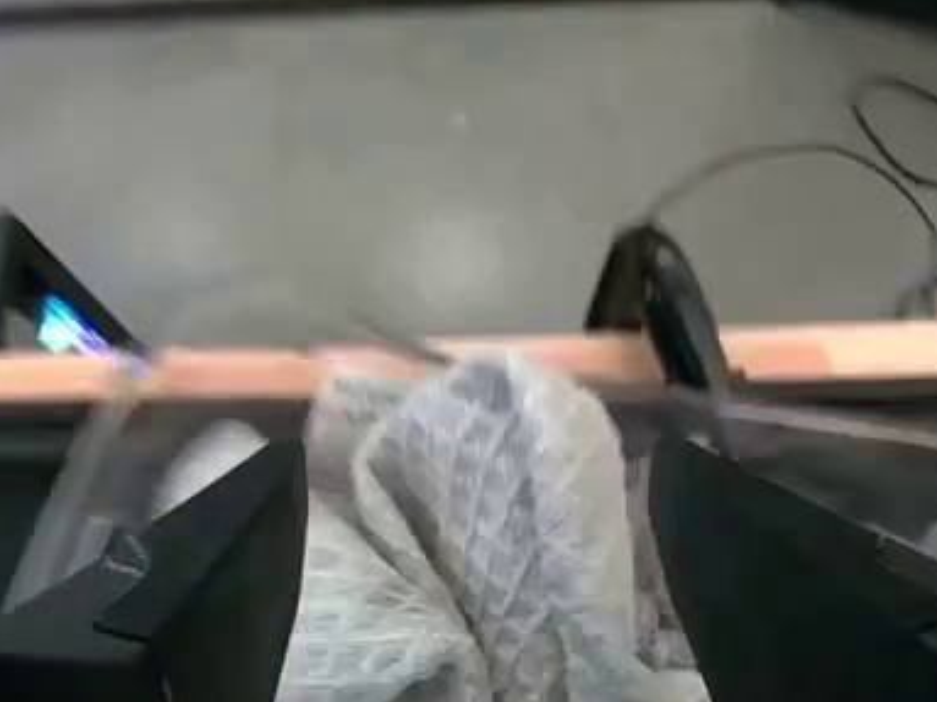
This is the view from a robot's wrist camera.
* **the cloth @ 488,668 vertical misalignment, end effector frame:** 2 in down
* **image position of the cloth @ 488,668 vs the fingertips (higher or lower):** lower
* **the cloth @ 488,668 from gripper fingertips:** 2 in
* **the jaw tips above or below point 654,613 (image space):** above
